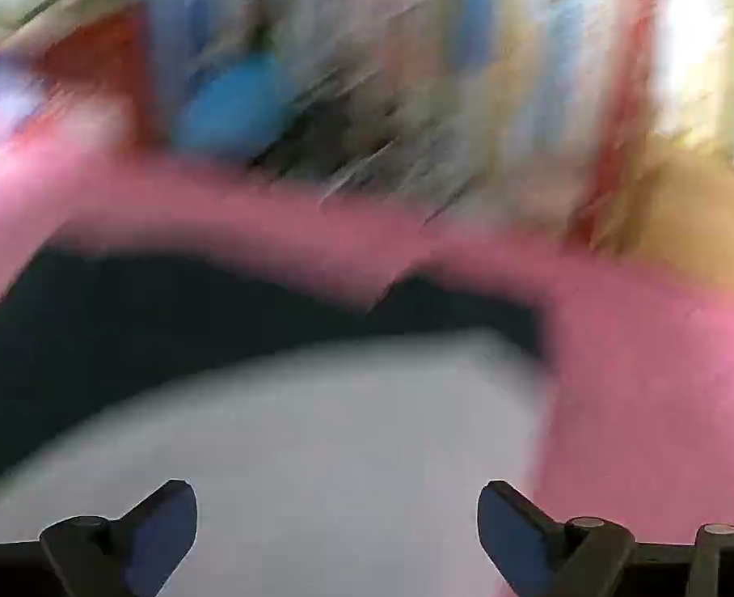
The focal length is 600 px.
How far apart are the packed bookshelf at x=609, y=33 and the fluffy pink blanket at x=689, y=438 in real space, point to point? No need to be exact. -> ~10 in.
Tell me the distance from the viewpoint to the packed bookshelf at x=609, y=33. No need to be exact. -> ~13 in.
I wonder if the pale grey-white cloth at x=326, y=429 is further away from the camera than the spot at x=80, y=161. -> No.
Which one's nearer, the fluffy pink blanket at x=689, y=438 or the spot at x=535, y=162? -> The fluffy pink blanket at x=689, y=438.
